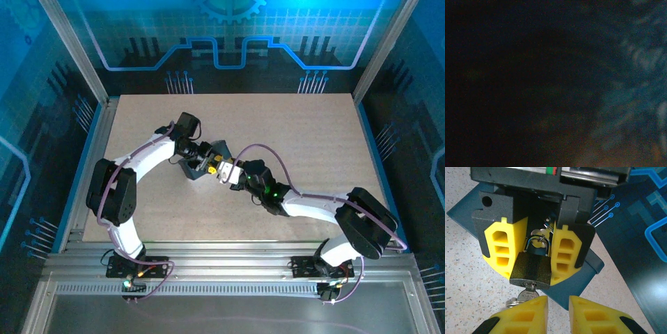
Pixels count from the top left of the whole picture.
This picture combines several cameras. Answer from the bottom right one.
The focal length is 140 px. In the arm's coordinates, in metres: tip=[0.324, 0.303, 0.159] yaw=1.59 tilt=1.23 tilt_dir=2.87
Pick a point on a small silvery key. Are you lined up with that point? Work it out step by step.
Small silvery key: pixel (526, 291)
Spot straight below the gripper: (490, 330)
Error right in the image ≈ -0.015 m (measured in the arm's xy plane; from this camera angle, the point appears right of the landing spot)
Error up in the image ≈ 0.010 m
Image right, in the arm's axes = (cos(yaw), sin(yaw)) = (cos(1.59), sin(1.59)) = (-0.019, 1.000)
Image up, in the arm's axes = (-sin(yaw), cos(yaw)) = (-1.000, -0.019)
Move = error right × image right + error up × image up = -0.015 × (-0.019, 1.000) + 0.010 × (-1.000, -0.019) = (-0.010, -0.015) m
Goal = tip + move = (0.324, 0.303) + (-0.010, -0.015) = (0.314, 0.288) m
Distance to move = √((-0.010)² + (-0.015)²) = 0.018 m
Lined up (within 0.02 m)? 0.018 < 0.02, so yes
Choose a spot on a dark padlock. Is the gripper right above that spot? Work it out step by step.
Dark padlock: pixel (530, 268)
Spot straight below the gripper: (490, 330)
Error right in the image ≈ -0.018 m (measured in the arm's xy plane; from this camera angle, the point appears right of the landing spot)
Error up in the image ≈ 0.025 m
Image right, in the arm's axes = (cos(yaw), sin(yaw)) = (cos(1.59), sin(1.59)) = (-0.019, 1.000)
Image up, in the arm's axes = (-sin(yaw), cos(yaw)) = (-1.000, -0.019)
Move = error right × image right + error up × image up = -0.018 × (-0.019, 1.000) + 0.025 × (-1.000, -0.019) = (-0.025, -0.018) m
Goal = tip + move = (0.324, 0.303) + (-0.025, -0.018) = (0.299, 0.285) m
Distance to move = √((-0.025)² + (-0.018)²) = 0.031 m
Lined up (within 0.02 m)? 0.031 ≥ 0.02, so no
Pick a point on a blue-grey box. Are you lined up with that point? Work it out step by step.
Blue-grey box: pixel (583, 281)
Spot straight below the gripper: (490, 330)
Error right in the image ≈ 0.057 m
Error up in the image ≈ 0.040 m
Image right, in the arm's axes = (cos(yaw), sin(yaw)) = (cos(1.59), sin(1.59)) = (-0.019, 1.000)
Image up, in the arm's axes = (-sin(yaw), cos(yaw)) = (-1.000, -0.019)
Move = error right × image right + error up × image up = 0.057 × (-0.019, 1.000) + 0.040 × (-1.000, -0.019) = (-0.041, 0.056) m
Goal = tip + move = (0.324, 0.303) + (-0.041, 0.056) = (0.283, 0.359) m
Distance to move = √((-0.041)² + 0.056²) = 0.069 m
Lined up (within 0.02 m)? 0.069 ≥ 0.02, so no
